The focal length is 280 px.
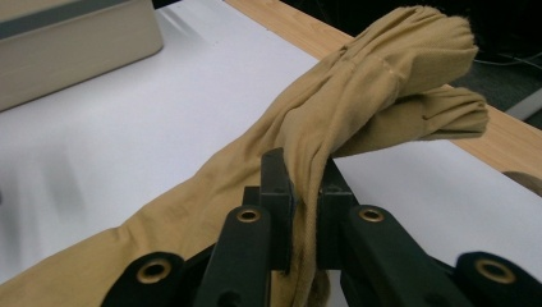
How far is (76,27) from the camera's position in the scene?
0.308m

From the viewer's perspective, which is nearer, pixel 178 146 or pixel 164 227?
pixel 164 227

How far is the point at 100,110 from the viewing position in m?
0.314

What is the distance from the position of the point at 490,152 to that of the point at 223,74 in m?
0.292

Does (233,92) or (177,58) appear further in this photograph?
(177,58)

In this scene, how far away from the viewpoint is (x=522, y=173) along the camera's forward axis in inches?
9.46

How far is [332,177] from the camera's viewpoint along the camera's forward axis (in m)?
0.085

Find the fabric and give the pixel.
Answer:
[357, 82]

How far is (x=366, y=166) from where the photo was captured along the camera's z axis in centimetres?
23.6

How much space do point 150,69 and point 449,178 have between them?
0.356 m

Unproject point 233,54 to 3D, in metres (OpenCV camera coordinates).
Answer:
(-0.049, -0.132, 0.369)

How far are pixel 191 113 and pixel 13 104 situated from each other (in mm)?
218

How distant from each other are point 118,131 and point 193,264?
0.890ft

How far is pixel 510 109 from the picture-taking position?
113.9 centimetres

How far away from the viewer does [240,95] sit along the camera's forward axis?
31.2 centimetres

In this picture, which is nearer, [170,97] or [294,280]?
[294,280]

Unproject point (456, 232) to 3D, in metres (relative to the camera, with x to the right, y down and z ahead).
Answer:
(0.131, 0.056, 0.194)

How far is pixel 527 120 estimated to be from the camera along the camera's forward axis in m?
1.126
